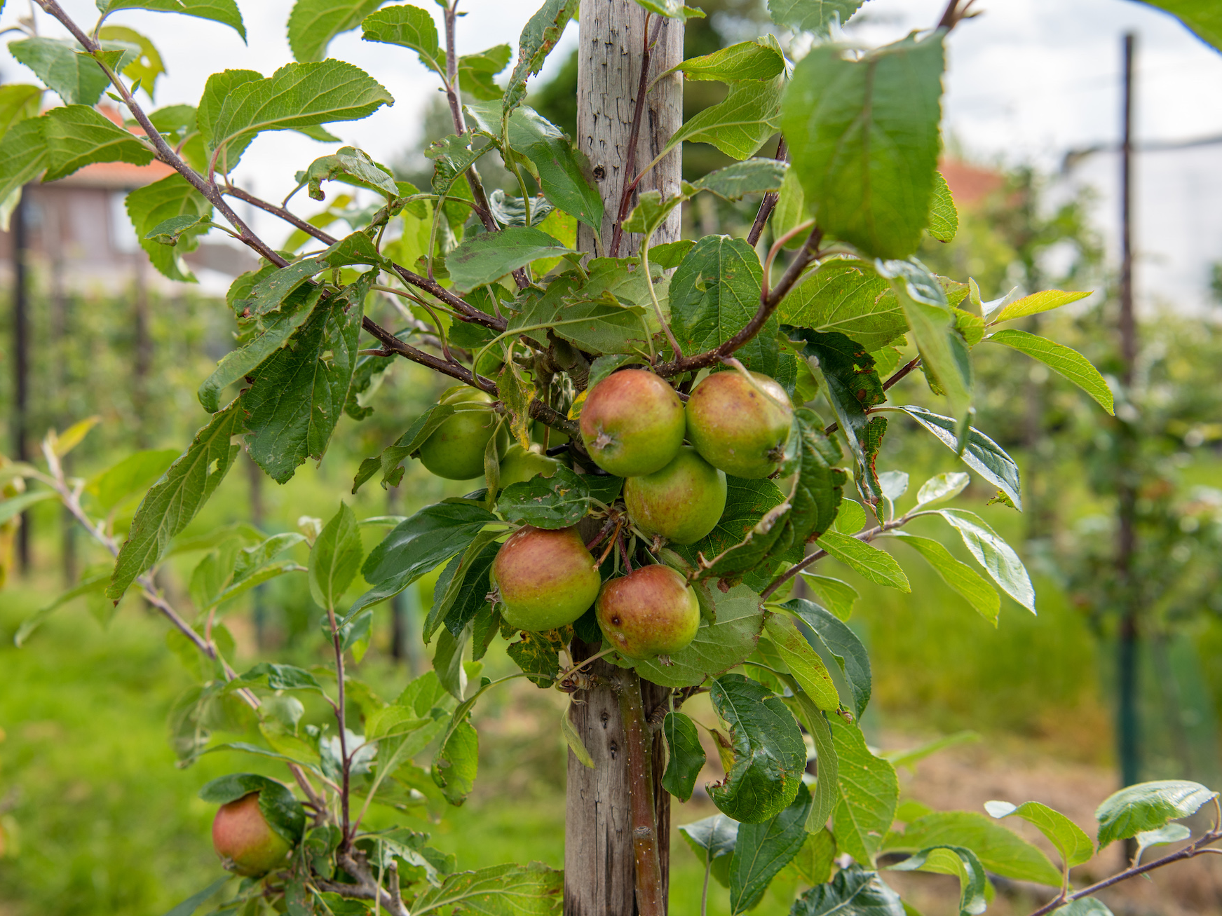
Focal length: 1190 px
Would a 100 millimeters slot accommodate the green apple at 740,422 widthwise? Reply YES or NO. YES
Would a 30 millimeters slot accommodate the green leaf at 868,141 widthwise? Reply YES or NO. NO
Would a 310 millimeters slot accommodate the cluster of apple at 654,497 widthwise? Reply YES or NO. YES
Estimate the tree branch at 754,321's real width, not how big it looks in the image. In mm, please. 7
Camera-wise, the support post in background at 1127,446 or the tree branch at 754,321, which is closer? tree branch
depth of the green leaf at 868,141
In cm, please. 48.9
